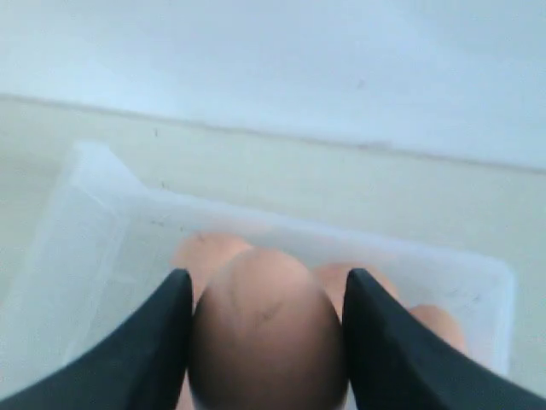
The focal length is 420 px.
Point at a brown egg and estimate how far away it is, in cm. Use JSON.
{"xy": [268, 335], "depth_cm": 9.1}
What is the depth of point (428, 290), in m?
0.247
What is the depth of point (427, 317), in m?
0.199
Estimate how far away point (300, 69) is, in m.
0.233
